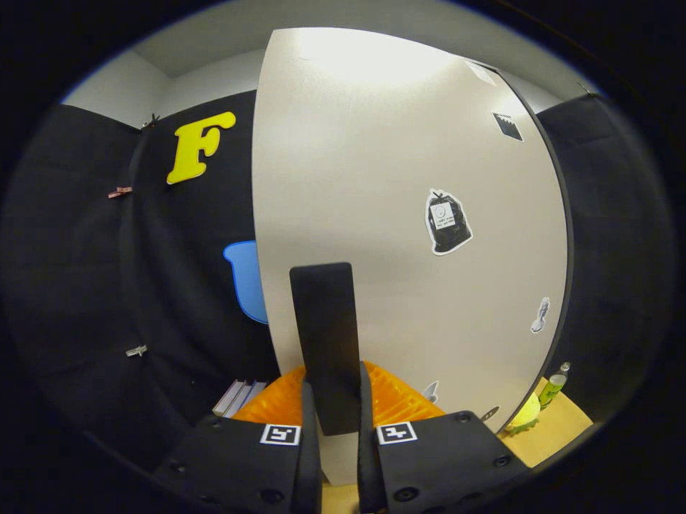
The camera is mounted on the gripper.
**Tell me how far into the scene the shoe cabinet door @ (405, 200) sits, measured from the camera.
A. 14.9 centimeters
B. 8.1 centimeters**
A

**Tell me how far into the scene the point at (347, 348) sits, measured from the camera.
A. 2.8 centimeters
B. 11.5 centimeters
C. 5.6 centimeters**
B

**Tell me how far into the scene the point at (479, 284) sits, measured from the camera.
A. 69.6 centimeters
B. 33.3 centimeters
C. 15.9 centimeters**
C

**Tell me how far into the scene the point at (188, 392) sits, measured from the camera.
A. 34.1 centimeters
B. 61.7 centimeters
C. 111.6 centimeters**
B

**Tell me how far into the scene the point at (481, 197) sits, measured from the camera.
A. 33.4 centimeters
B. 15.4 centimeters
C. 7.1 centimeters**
B

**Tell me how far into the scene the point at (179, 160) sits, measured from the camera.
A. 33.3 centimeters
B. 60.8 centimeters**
B

